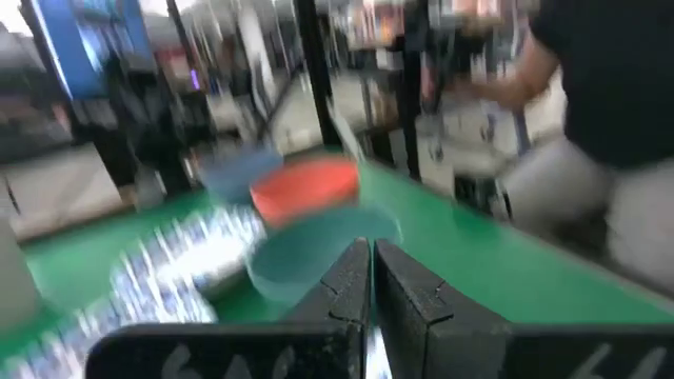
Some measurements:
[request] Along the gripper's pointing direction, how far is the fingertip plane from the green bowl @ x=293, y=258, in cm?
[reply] 23.3
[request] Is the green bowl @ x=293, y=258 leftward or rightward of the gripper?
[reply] left
